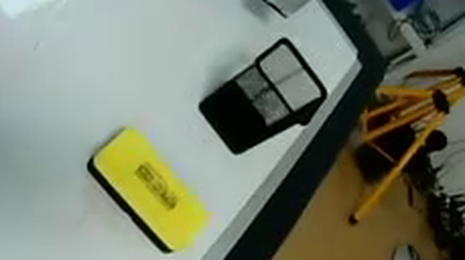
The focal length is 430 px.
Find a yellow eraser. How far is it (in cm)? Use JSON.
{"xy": [126, 165], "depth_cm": 35.2}
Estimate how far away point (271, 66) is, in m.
0.452
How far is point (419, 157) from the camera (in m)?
2.471
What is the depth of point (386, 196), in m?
2.220
